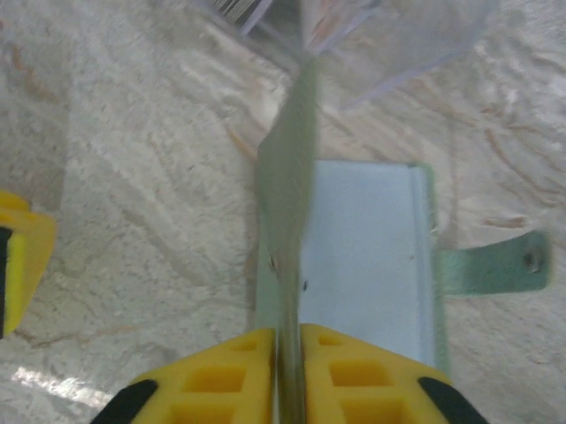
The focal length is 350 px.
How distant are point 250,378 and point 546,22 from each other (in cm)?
25.3

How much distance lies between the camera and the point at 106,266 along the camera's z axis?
0.14 meters

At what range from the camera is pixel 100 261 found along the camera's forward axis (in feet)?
0.47

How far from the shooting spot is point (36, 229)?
112mm

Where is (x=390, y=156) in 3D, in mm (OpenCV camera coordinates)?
(52, -27, 170)

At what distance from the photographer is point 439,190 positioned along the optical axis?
0.558ft

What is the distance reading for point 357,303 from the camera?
0.505 feet

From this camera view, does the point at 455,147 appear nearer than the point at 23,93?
No

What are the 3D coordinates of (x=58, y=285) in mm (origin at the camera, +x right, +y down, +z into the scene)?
(-91, 30, 138)

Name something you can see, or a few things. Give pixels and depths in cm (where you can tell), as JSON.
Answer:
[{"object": "pale blue credit card", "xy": [363, 256], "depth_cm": 15.8}, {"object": "card holder", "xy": [285, 185]}, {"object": "clear plastic sleeve", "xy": [416, 36]}, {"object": "snap strap", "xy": [500, 266]}]

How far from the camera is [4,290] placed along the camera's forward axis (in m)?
0.10

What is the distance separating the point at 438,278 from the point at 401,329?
0.03m

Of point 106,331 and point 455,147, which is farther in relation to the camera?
point 455,147

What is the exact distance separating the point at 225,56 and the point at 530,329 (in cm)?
19.7

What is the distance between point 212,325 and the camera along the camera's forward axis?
14.4 centimetres

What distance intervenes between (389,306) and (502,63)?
150 millimetres

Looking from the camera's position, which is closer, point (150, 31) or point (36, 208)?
point (36, 208)

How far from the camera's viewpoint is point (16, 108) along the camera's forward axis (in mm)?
149
